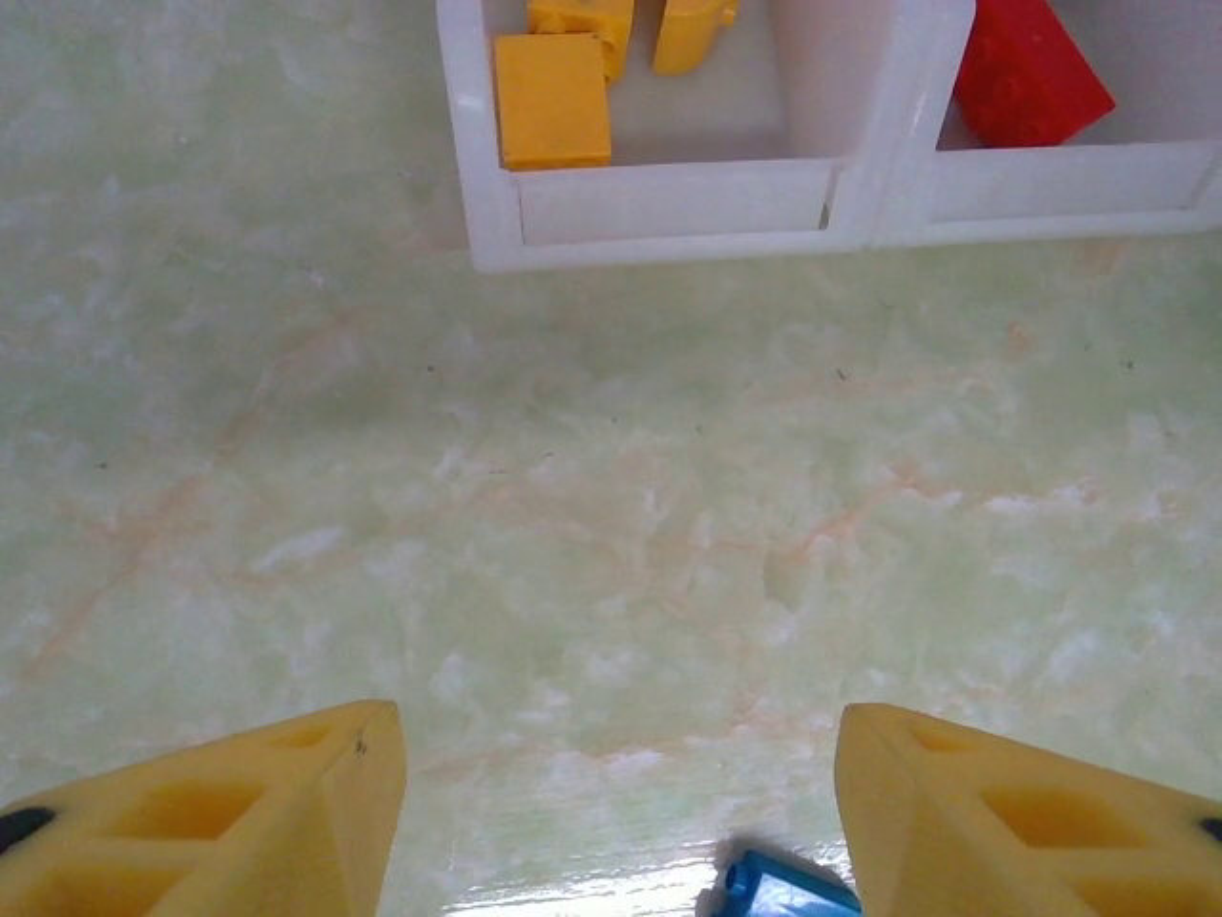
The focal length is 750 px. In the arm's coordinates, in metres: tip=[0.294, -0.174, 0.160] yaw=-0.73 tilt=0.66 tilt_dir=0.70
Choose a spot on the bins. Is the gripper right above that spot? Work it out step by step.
Bins: pixel (669, 201)
Going straight down, the gripper lands at: (569, 615)
Error right in the picture ≈ 0.024 m
Error up in the picture ≈ 0.119 m
Picture right, in the arm's axes = (cos(yaw), sin(yaw)) = (cos(-0.73), sin(-0.73)) = (0.745, -0.667)
Picture up, in the arm's axes = (-sin(yaw), cos(yaw)) = (0.667, 0.745)
Move = error right * picture right + error up * picture up = 0.024 * (0.745, -0.667) + 0.119 * (0.667, 0.745) = (0.097, 0.073) m
Target = tip + move = (0.294, -0.174) + (0.097, 0.073) = (0.391, -0.101) m
Distance to move = sqrt(0.097^2 + 0.073^2) = 0.121 m
Lined up (within 0.02 m)? 0.121 >= 0.02, so no
